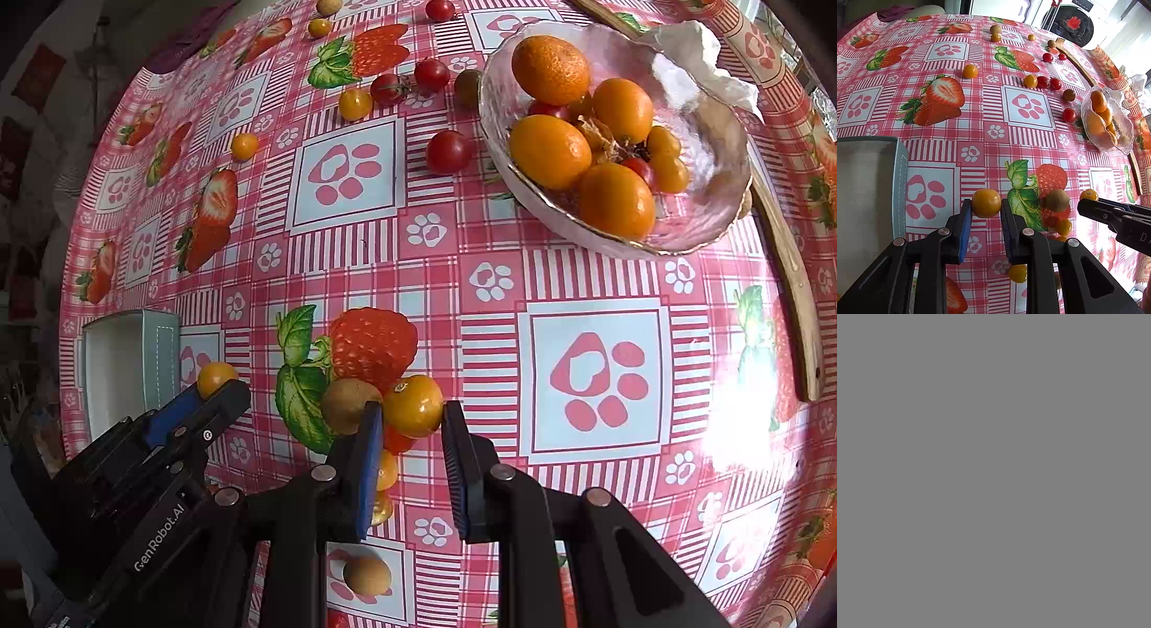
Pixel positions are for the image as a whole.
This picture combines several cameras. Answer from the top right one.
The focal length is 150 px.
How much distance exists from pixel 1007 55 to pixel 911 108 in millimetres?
202

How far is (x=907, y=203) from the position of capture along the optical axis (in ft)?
0.408

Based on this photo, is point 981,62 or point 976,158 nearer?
point 976,158

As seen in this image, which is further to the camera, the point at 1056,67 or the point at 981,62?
the point at 1056,67

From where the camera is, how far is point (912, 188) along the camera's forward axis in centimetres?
13.1

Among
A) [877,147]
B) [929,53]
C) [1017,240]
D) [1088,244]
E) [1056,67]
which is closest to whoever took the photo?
[1017,240]

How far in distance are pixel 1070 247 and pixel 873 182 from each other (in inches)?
7.05

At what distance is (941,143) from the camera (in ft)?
0.502

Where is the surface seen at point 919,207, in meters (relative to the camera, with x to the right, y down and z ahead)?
(-0.073, 0.049, 0.126)

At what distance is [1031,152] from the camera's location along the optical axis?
17.4 centimetres

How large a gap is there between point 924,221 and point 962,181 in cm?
5.6

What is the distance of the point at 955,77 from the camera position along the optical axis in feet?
0.616

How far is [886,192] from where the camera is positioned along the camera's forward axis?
0.119 meters

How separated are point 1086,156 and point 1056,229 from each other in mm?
119

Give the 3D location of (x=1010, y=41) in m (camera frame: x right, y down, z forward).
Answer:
(0.042, -0.265, 0.264)

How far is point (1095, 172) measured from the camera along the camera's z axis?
192mm

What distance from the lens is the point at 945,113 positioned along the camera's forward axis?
0.543ft
